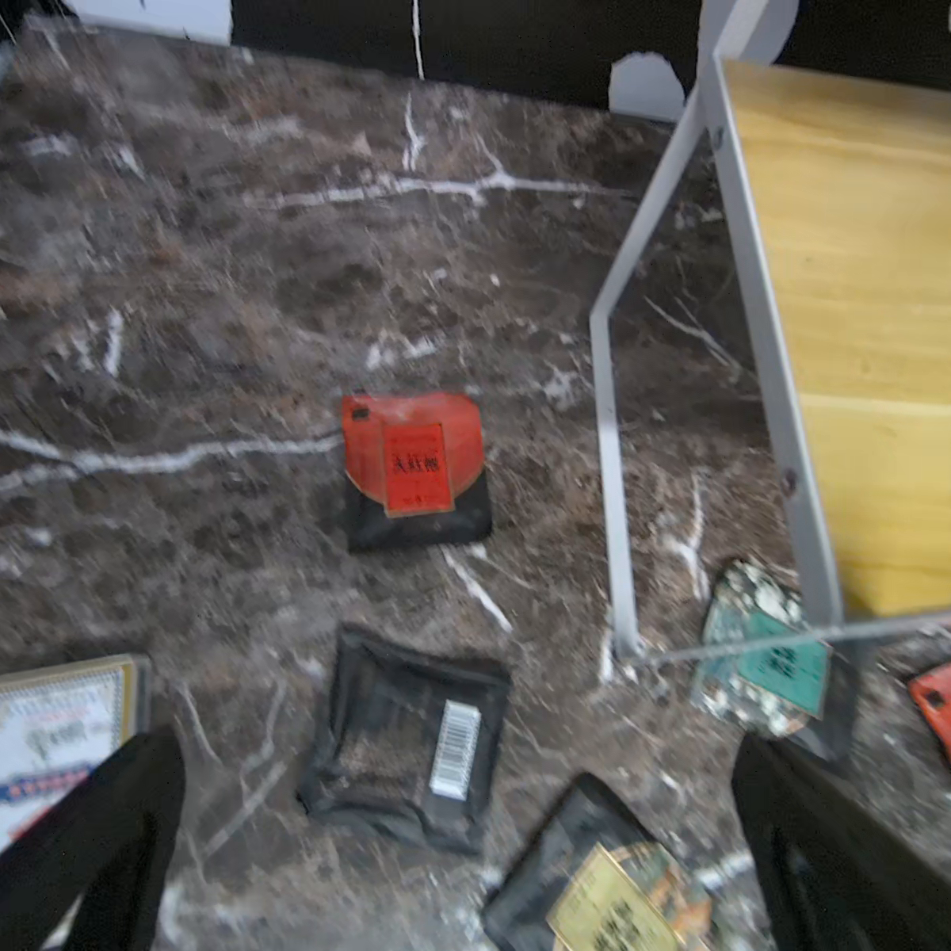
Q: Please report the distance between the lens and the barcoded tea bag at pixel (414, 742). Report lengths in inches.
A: 9.9 inches
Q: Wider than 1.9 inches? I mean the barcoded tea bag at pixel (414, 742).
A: Yes
